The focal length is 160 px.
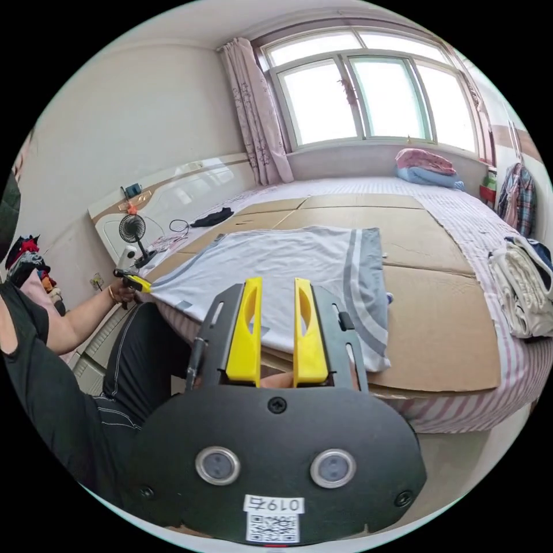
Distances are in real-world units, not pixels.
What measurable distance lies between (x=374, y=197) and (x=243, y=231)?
726 millimetres

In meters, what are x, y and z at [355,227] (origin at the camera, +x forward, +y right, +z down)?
(0.489, 0.265, -0.185)

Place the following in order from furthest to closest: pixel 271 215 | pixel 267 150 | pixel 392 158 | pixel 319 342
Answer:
pixel 267 150 > pixel 392 158 > pixel 271 215 > pixel 319 342

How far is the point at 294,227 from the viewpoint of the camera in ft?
1.999

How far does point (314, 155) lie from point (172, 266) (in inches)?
82.88

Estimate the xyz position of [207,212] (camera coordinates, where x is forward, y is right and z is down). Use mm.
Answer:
(1435, -688, -695)

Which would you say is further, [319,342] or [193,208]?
[193,208]

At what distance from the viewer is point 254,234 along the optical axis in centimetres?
60.7

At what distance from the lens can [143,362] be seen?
1.137 ft

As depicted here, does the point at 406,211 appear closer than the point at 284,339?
No

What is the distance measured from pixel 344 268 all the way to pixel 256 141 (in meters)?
2.404

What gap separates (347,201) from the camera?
2.453ft

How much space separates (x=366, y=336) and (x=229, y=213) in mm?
1261

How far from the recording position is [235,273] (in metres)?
0.425

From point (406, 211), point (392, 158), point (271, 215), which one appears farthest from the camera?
point (392, 158)

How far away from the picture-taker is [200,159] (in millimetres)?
1381

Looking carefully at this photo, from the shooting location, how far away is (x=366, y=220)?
51.7 cm

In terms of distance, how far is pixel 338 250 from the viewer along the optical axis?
0.384 meters

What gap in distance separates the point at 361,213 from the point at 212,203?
157.7cm

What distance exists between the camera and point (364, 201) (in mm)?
701

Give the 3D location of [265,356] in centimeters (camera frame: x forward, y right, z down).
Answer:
(22.9, -1.7, 11.0)

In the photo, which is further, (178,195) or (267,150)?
(267,150)

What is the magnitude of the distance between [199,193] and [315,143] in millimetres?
1720
